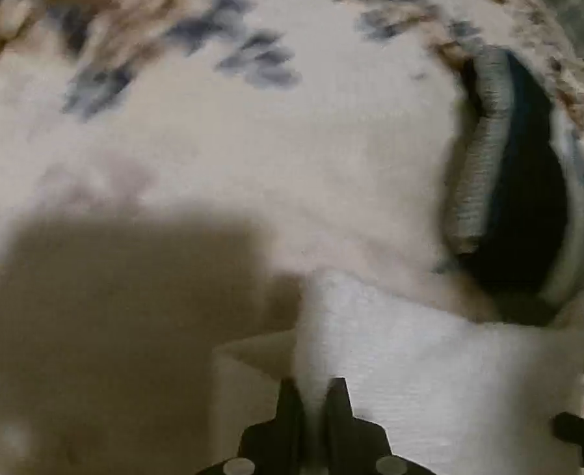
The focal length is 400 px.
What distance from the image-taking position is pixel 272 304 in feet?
0.532

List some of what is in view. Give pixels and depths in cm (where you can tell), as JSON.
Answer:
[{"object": "floral blanket", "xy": [111, 103], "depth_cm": 15.1}, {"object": "white cloth", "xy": [410, 357]}]

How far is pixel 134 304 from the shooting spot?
134mm

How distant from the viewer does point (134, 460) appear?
0.374 feet

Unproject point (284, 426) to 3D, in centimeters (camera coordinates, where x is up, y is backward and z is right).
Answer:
(-4.4, -8.6, -0.2)

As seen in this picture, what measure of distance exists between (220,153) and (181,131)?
0.066ft

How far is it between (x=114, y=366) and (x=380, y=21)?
30.9 centimetres

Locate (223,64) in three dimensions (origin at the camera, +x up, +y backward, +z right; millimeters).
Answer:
(89, -190, -36)

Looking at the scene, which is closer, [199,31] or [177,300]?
[177,300]

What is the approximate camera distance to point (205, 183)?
0.535 ft

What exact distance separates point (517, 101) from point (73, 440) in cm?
33.6

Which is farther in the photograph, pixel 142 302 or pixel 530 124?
pixel 530 124

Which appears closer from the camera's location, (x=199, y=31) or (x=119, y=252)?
(x=119, y=252)

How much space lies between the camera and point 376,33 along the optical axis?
0.278 m

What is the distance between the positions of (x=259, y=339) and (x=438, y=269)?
0.401 feet

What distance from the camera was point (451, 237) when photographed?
22.9 centimetres

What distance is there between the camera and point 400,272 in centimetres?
20.4

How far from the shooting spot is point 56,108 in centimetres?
13.8
